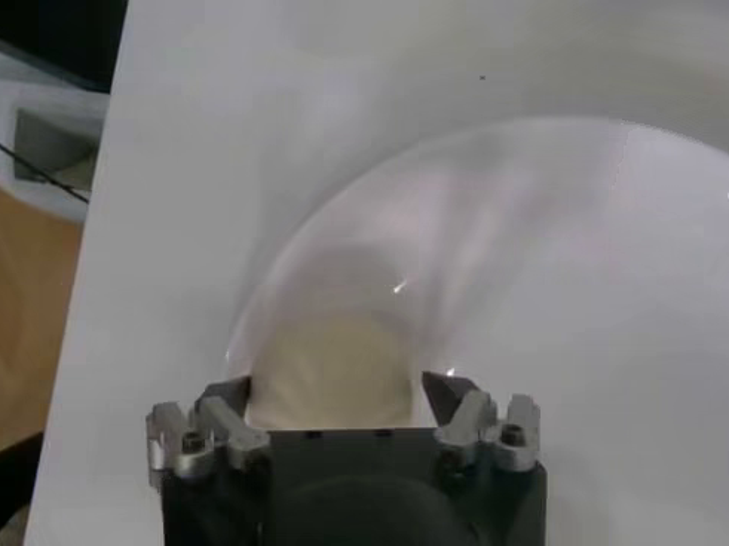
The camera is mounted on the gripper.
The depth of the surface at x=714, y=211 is 23.0 cm.
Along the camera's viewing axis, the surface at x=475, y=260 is 24.6 cm out.
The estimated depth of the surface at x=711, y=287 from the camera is 23.7 cm.
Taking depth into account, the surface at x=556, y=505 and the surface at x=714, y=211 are 15.6 cm apart.
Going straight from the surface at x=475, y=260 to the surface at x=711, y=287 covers 10.7 cm.
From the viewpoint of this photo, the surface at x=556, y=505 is 24.7 cm away.
